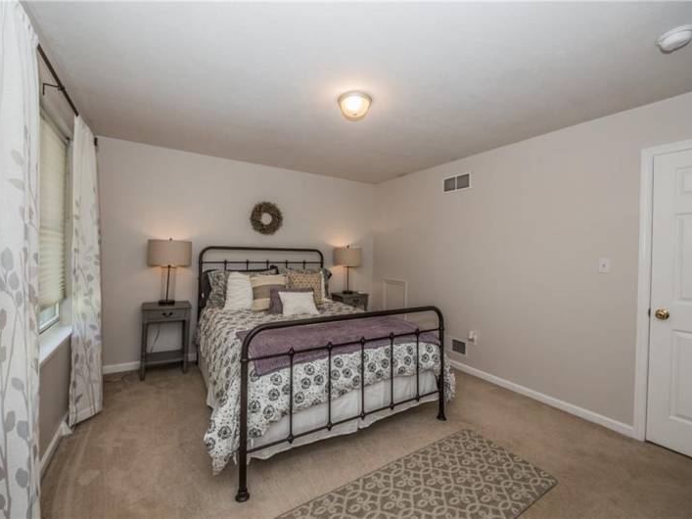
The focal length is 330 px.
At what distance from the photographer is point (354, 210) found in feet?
16.4

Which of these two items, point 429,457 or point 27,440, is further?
point 429,457

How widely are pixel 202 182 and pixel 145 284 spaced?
1.31m

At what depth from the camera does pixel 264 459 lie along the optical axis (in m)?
2.07

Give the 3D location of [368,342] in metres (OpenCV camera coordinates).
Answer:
(0.16, 0.59, 2.34)

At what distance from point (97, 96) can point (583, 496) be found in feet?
13.4

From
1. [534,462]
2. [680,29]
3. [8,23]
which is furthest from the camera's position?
[534,462]

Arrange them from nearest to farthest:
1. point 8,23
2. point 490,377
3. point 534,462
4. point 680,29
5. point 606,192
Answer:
1. point 8,23
2. point 680,29
3. point 534,462
4. point 606,192
5. point 490,377

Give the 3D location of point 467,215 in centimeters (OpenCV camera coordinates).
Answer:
(135, -49, 371)

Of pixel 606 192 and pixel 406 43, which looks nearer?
pixel 406 43

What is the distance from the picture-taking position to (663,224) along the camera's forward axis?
2.38 metres

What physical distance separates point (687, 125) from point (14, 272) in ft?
12.6

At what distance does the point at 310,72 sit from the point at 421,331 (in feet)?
6.50

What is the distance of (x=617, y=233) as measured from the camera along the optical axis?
2.59 metres

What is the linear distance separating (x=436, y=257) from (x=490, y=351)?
4.02 feet

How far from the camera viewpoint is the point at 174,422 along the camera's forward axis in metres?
2.47

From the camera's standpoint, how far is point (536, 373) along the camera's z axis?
10.1ft

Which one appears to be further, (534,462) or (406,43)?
(534,462)

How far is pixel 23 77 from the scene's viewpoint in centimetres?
128

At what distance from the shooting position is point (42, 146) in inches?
83.6

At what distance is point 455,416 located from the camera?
2692 mm

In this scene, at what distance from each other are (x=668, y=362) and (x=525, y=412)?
104cm

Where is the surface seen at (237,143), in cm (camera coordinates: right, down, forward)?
(-113, -120, 337)
